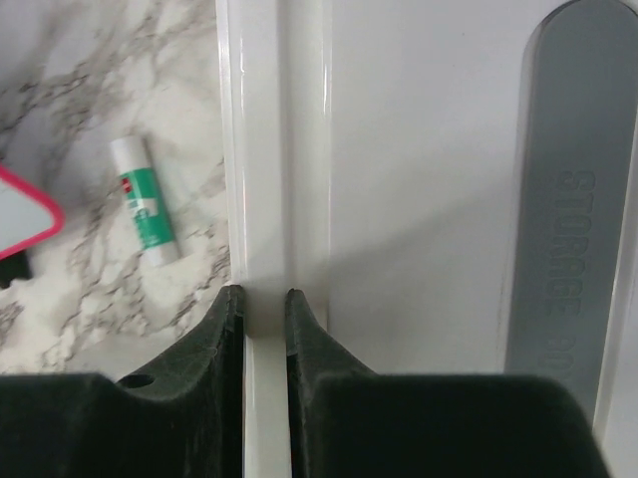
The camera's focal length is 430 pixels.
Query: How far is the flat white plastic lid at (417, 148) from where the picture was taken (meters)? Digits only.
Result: 0.15
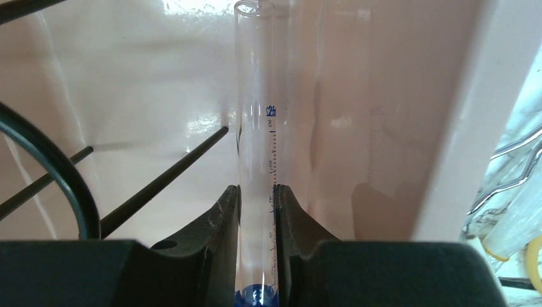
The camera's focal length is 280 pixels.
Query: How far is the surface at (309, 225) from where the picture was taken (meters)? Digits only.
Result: 0.09
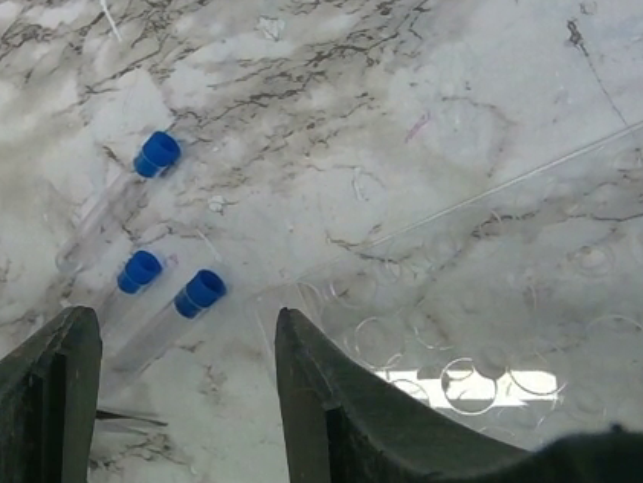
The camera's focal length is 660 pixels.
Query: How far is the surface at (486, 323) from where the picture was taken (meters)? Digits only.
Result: 0.22
